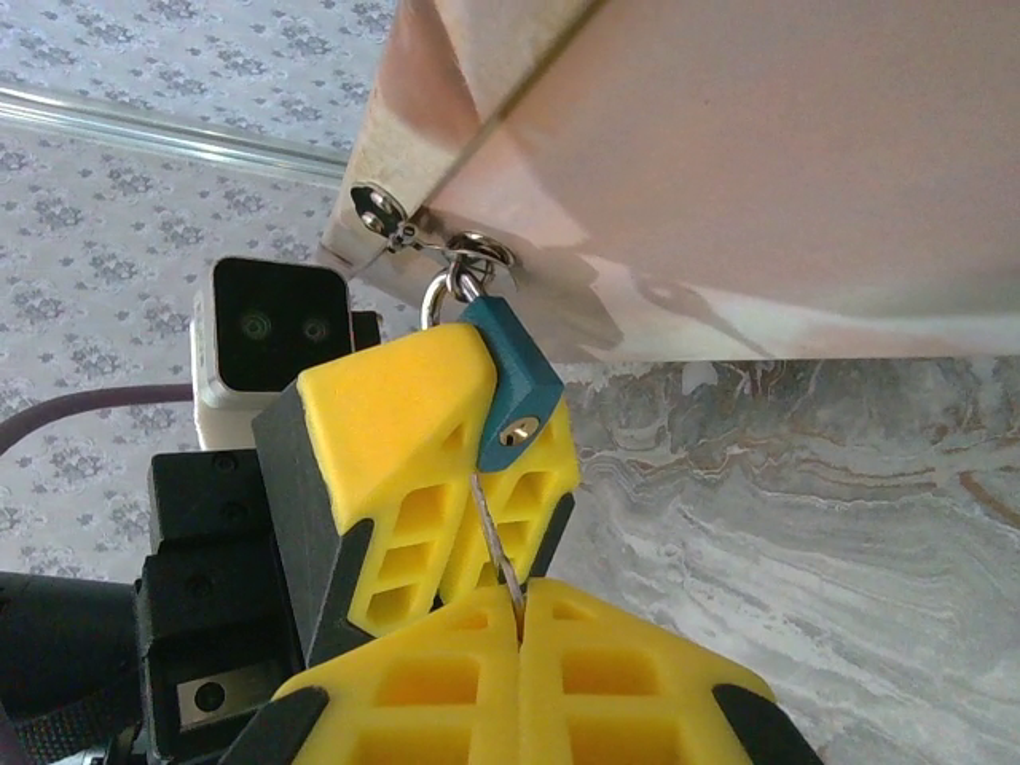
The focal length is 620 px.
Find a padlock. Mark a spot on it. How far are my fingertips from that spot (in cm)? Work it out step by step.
Where the fingertips would meet: pixel (519, 618), depth ≈ 9.3 cm
Padlock: pixel (513, 399), depth ≈ 11.0 cm
Forward = object depth − fingertip depth = 11.0 − 9.3 = 1.7 cm
Right of the fingertips ≈ -0.1 cm
Down from the fingertips ≈ -3.3 cm
Distance = √(forward² + right² + down²) = √(1.7² + (-0.1)² + (-3.3)²) = 3.7 cm
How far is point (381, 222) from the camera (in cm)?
12.2
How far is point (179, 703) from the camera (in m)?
0.130
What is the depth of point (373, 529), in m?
0.110
